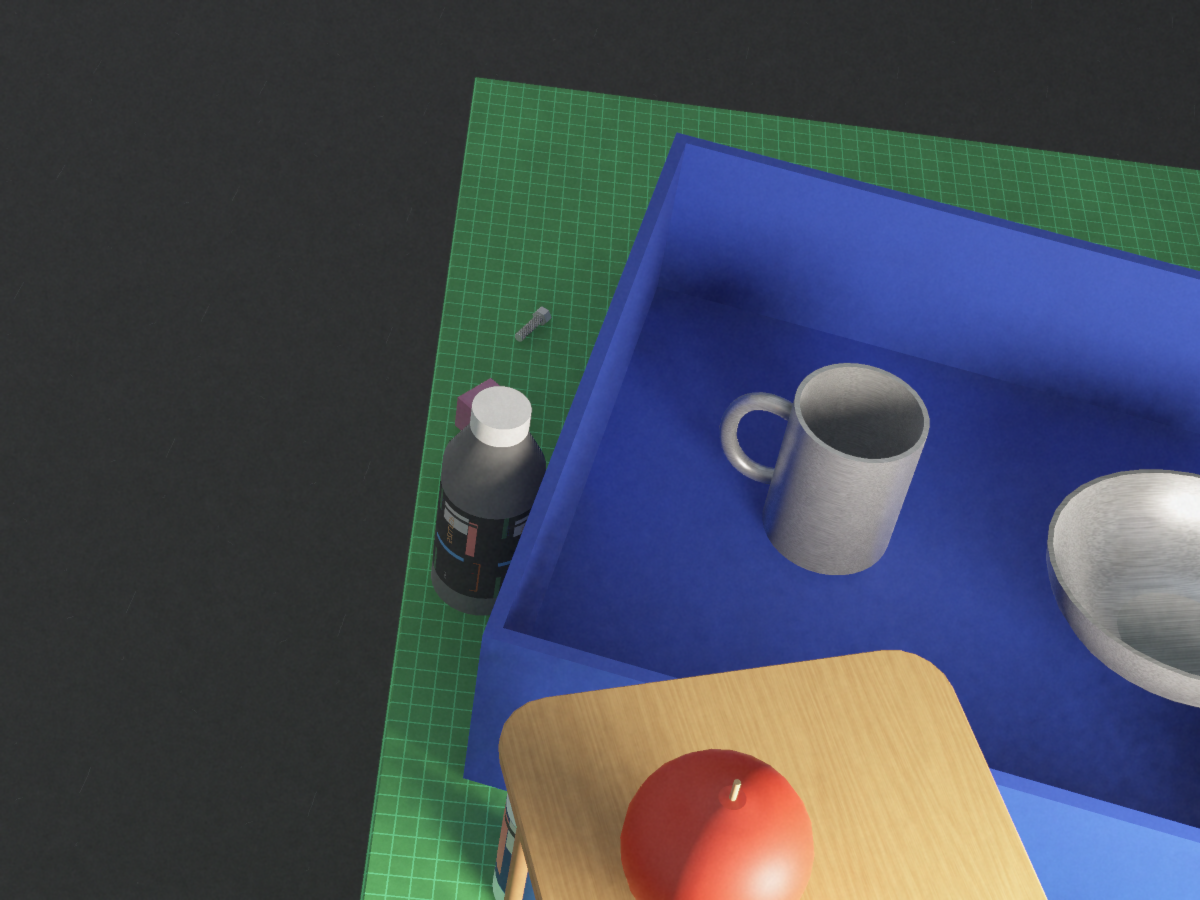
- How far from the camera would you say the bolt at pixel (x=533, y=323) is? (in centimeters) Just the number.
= 124
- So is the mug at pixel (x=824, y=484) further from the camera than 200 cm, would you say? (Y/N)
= N
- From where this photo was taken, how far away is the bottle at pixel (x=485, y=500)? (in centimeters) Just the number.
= 103
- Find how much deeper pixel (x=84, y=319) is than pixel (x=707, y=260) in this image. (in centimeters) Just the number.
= 110
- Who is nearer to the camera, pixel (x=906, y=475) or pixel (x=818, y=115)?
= pixel (x=906, y=475)
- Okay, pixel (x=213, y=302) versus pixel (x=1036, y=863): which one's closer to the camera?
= pixel (x=1036, y=863)
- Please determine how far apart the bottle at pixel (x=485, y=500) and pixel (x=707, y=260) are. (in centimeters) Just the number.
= 30
